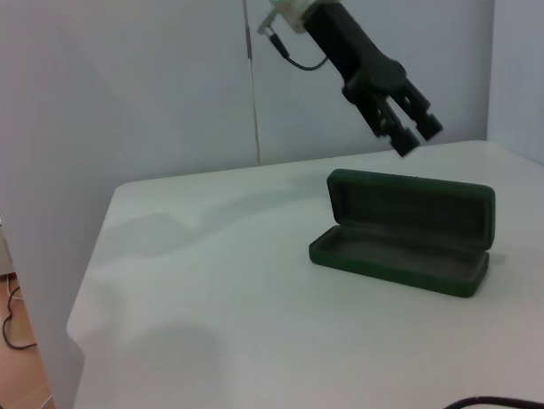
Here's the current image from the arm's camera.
[request] depth of the light wall at pixel x=126, y=86
Answer in a sentence.
[reply] The z-distance from the camera to the light wall at pixel x=126, y=86 is 75.0 centimeters.
[request] please estimate depth for point x=440, y=78
Answer in a sentence.
[reply] Seen from the camera, point x=440, y=78 lies at a depth of 83.0 centimeters.
[request] Point x=389, y=50 or point x=12, y=354: which one is nearer the camera? Answer in a sentence.
[reply] Depth-wise, of point x=389, y=50 and point x=12, y=354, the nearer is point x=389, y=50.
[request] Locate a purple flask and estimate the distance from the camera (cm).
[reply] No purple flask in view, so I can't say.
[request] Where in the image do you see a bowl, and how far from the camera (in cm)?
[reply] I can't tell, because I don't see any bowl.
